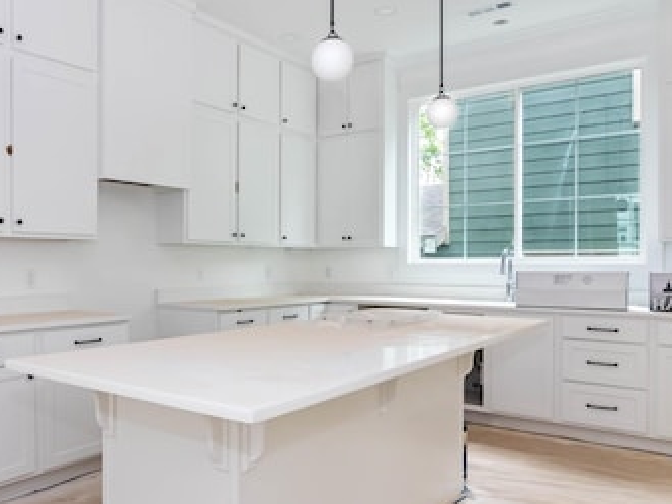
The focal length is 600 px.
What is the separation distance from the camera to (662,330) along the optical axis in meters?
3.88

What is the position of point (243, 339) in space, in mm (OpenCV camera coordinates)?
(-369, 343, 2318)

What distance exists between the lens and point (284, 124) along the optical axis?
500 centimetres

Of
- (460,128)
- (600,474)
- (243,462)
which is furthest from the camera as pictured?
(460,128)

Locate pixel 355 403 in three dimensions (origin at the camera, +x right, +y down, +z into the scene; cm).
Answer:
(6, 54, 215)

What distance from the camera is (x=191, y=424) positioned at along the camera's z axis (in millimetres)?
1679

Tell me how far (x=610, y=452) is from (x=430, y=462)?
1724 millimetres

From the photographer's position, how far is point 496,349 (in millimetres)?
4350

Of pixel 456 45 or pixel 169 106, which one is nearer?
pixel 169 106

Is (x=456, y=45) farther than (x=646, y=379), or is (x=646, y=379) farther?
(x=456, y=45)

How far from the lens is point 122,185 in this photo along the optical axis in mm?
3844

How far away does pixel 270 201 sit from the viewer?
4.82 meters

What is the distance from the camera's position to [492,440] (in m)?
4.07

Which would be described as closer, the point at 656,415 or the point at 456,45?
the point at 656,415

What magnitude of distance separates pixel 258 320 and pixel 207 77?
176cm

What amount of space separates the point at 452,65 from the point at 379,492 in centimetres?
380

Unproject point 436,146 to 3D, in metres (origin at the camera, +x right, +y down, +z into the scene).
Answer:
(0.80, -0.88, 5.34)

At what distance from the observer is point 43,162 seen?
122 inches

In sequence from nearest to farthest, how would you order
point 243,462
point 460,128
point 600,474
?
point 243,462 → point 600,474 → point 460,128

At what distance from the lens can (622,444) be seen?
402 centimetres

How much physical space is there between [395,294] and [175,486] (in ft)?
12.3

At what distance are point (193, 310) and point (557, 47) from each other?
3285 mm

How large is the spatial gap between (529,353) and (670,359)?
77 cm
